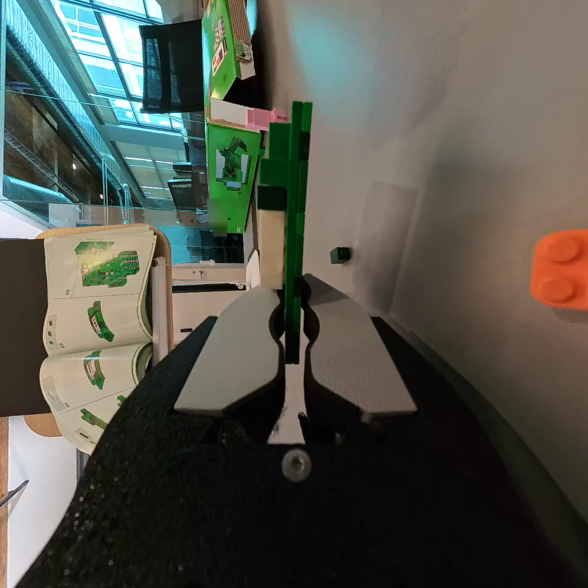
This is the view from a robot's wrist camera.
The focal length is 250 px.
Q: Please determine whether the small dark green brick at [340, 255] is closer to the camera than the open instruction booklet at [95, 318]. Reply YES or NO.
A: YES
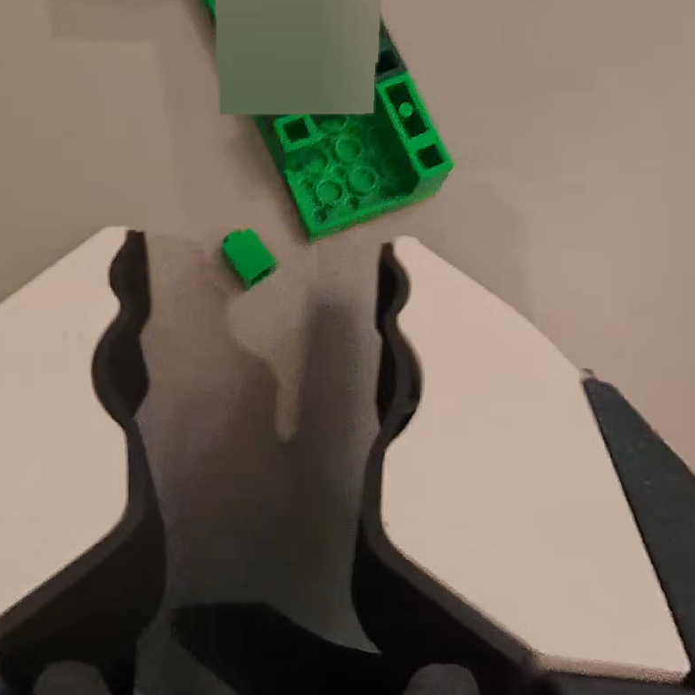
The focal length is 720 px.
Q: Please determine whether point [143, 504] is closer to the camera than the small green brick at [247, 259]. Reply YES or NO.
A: YES
